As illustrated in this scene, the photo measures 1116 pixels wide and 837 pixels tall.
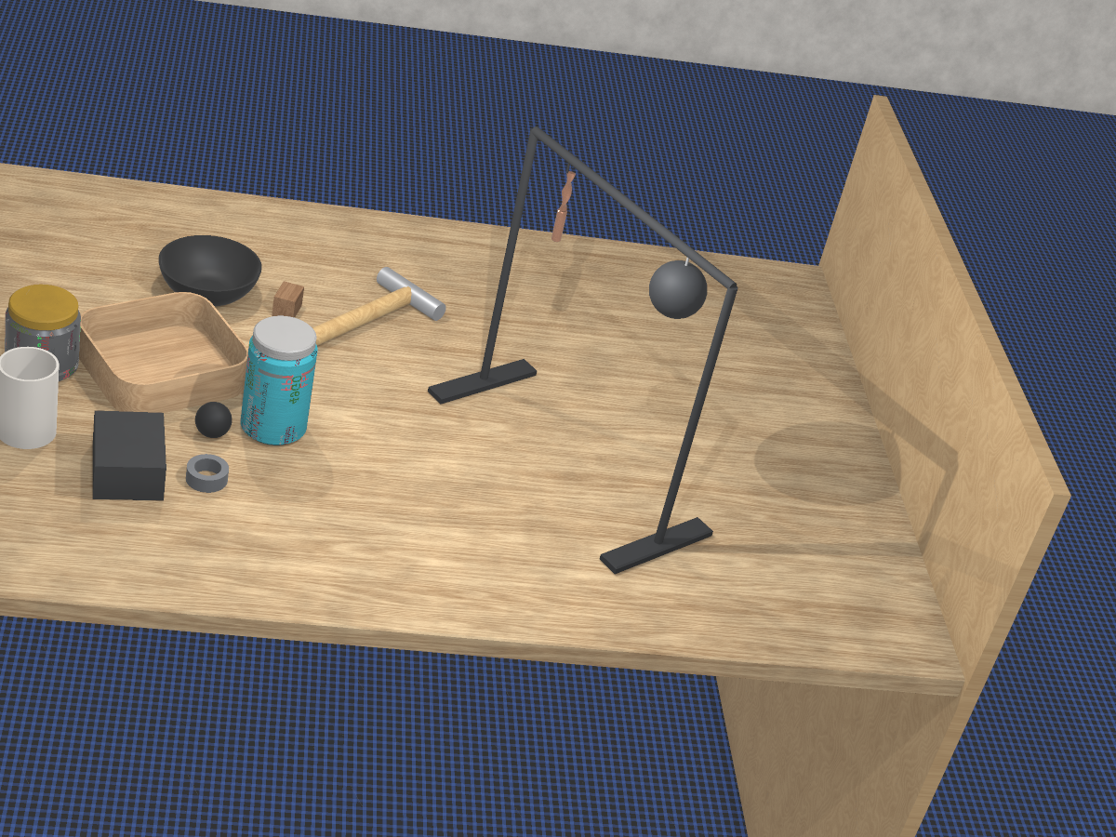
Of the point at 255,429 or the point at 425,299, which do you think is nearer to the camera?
the point at 255,429

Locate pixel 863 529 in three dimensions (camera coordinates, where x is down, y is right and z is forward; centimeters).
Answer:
(14.3, 39.2, 238.2)

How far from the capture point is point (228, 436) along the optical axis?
7.499 feet

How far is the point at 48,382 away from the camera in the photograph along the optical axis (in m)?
2.154

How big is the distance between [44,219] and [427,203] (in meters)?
1.817

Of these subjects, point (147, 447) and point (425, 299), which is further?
point (425, 299)

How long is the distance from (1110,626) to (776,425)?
134.8cm

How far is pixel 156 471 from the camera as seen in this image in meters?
2.139

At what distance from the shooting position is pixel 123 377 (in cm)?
233.5

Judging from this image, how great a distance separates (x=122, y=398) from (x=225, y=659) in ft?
2.914

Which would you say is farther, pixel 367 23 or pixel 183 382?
pixel 367 23

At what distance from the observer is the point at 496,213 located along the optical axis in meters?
4.369

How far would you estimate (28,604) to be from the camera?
2004mm

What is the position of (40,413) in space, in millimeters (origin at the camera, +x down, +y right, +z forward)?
(-6, -606, 2171)

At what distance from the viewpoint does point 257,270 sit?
251.9cm

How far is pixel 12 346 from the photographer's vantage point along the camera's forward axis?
2.268m

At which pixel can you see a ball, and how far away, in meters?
(678,289), 2.083 meters

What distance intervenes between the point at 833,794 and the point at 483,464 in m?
0.715
